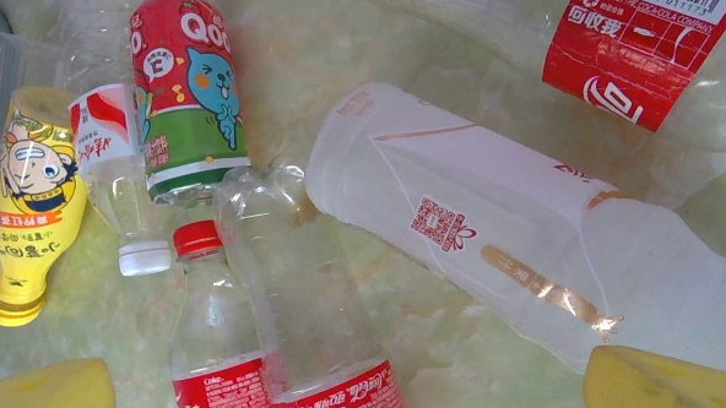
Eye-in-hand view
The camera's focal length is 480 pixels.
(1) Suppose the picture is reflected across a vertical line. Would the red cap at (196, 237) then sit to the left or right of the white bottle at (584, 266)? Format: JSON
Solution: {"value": "right"}
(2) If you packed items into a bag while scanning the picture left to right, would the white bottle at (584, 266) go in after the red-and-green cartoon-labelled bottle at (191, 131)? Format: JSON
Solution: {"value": "yes"}
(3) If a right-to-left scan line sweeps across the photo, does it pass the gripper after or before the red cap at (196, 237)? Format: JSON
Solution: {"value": "before"}
